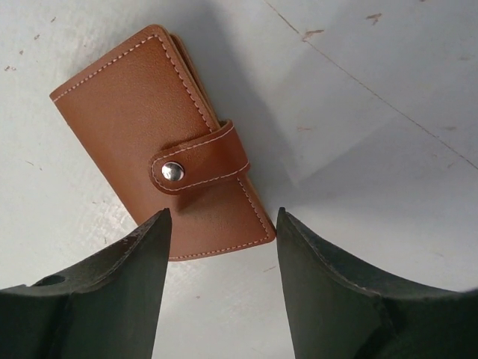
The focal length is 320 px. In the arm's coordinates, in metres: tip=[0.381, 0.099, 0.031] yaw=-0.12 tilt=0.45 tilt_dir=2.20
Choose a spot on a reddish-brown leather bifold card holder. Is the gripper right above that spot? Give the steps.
Reddish-brown leather bifold card holder: pixel (166, 153)
Where the gripper would land: (222, 216)
Gap right in the picture ~ -0.023 m
Gap up in the picture ~ 0.030 m
Picture right, in the arm's axes = (cos(yaw), sin(yaw)) = (cos(-0.12), sin(-0.12)) = (0.993, -0.120)
Picture up, in the arm's axes = (-sin(yaw), cos(yaw)) = (0.120, 0.993)
Move = gap right * picture right + gap up * picture up = -0.023 * (0.993, -0.120) + 0.030 * (0.120, 0.993) = (-0.019, 0.033) m
Target = tip + move = (0.381, 0.099) + (-0.019, 0.033) = (0.362, 0.132) m
Distance to move = sqrt((-0.019)**2 + 0.033**2) = 0.038 m
Lined up (within 0.02 m)? 0.038 >= 0.02, so no
